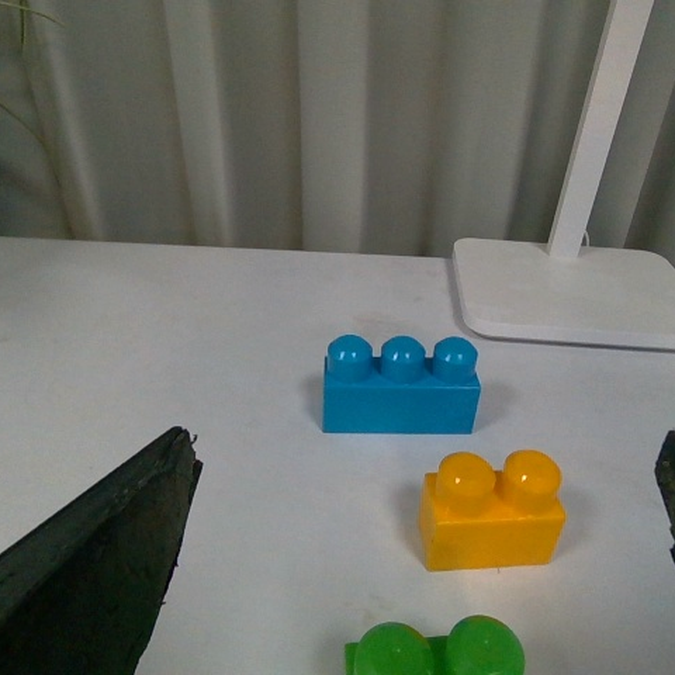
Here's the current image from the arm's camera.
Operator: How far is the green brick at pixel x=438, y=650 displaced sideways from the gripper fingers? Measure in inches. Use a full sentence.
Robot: Lining my fingers up with the green brick at pixel x=438, y=650 takes a sideways move of 0.6 in to the right.
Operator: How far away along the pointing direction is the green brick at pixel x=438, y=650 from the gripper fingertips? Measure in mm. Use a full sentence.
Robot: The axial distance from the jaws to the green brick at pixel x=438, y=650 is 41 mm.
